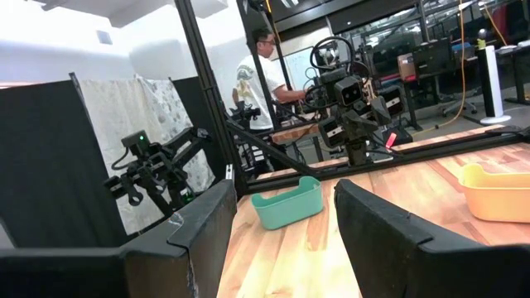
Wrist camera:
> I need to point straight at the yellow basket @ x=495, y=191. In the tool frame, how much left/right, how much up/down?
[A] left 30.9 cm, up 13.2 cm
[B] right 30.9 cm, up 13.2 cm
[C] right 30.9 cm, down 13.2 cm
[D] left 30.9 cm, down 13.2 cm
C
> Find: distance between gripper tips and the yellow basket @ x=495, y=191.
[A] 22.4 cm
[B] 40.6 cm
B
